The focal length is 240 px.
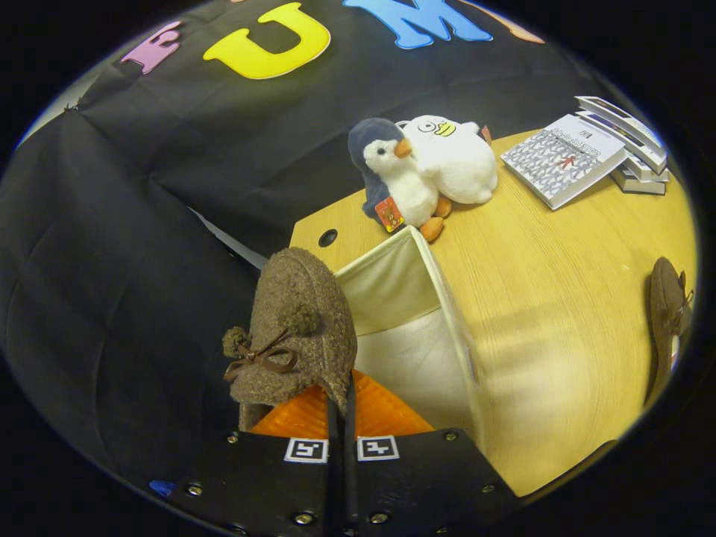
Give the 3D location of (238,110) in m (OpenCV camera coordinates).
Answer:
(-0.314, -0.506, 0.475)

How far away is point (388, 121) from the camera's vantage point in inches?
11.87

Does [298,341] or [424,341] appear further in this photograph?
[424,341]

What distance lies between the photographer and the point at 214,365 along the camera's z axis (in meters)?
0.578

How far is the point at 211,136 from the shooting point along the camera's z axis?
52.0 centimetres

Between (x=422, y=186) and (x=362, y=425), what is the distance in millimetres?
361

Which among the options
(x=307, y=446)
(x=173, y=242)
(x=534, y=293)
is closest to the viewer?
(x=307, y=446)

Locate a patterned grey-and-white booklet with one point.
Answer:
(561, 159)

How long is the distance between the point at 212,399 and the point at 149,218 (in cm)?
65.7

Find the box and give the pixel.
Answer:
(446, 298)

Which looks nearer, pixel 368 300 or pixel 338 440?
pixel 338 440

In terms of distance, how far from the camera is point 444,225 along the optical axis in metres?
0.413

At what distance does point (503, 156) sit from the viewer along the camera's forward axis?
37.4cm

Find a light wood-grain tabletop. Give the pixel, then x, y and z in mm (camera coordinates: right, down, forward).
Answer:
(550,298), at (251, 41, 242)

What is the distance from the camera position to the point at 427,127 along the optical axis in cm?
32.4

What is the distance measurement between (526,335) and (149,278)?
0.830 m

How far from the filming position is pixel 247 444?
57 mm

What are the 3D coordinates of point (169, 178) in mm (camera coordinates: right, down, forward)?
(-621, -360, 588)

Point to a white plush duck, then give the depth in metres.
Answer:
(453, 158), 0.319 metres

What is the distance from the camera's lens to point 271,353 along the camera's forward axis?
116 millimetres

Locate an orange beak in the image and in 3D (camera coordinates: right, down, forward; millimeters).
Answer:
(403, 148), at (66, -194, 304)

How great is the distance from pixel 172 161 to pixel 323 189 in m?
0.524
